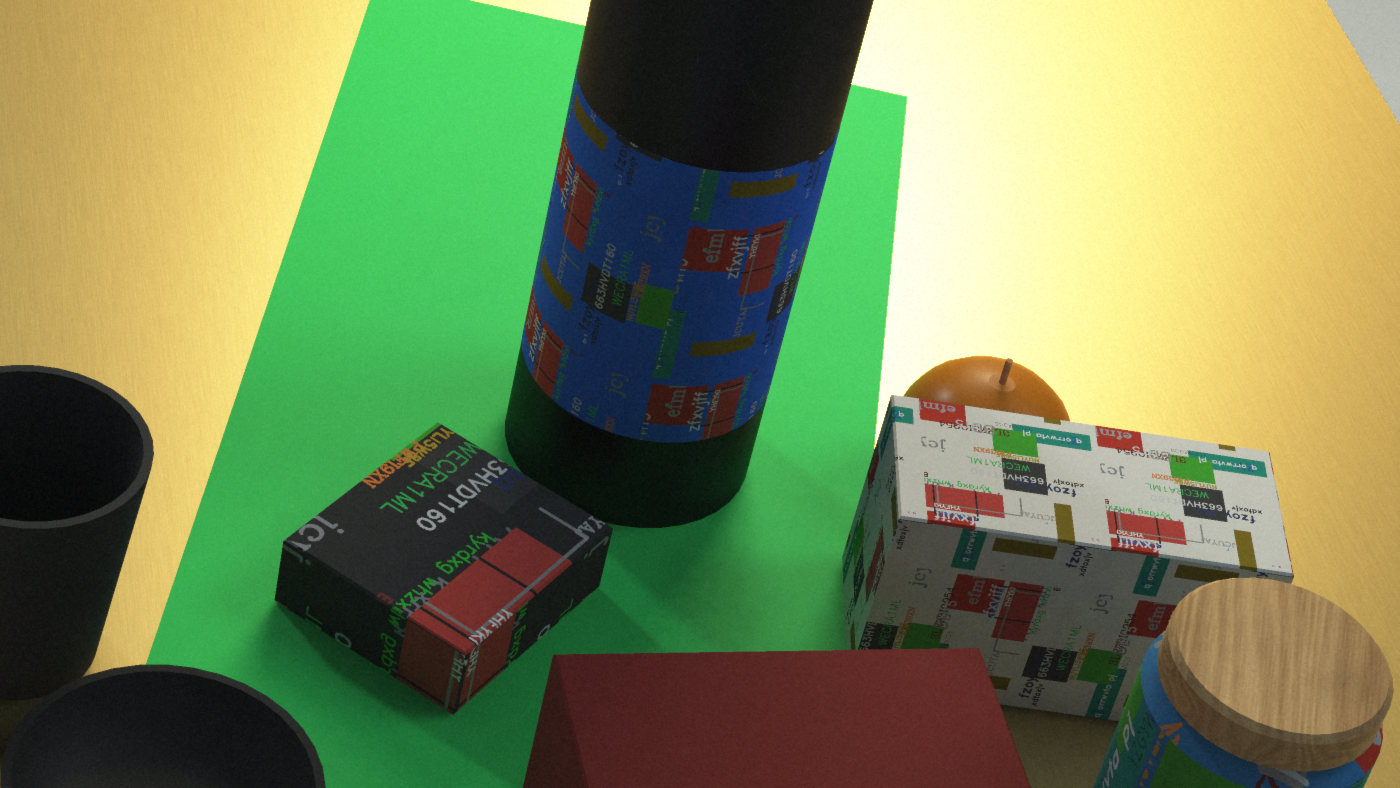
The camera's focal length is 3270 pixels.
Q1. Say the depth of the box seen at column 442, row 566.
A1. About 1.056 m from the camera.

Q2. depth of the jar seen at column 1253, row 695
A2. 0.916 m, roughly.

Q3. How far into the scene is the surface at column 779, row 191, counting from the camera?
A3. That's 1.047 m.

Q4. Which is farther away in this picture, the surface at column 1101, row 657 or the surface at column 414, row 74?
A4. The surface at column 414, row 74 is further away.

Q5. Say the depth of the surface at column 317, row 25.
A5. It's roughly 1.324 m from the lens.

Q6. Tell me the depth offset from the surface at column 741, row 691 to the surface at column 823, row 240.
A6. Roughly 0.308 m farther from the camera.

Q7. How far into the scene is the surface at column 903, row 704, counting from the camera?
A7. Around 0.979 m.

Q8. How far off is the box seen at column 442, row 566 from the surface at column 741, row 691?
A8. Just about 0.132 m.

